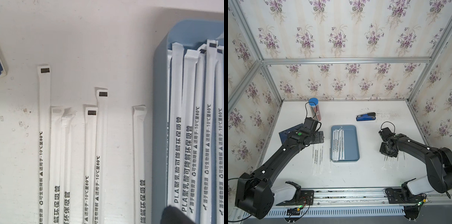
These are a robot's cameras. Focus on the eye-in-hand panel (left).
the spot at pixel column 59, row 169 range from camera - 22 cm
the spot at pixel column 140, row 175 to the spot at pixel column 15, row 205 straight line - 14 cm
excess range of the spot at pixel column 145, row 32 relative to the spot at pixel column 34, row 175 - 4 cm
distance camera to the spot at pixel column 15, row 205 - 20 cm
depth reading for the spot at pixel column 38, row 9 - 22 cm
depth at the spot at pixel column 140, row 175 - 24 cm
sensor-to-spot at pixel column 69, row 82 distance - 23 cm
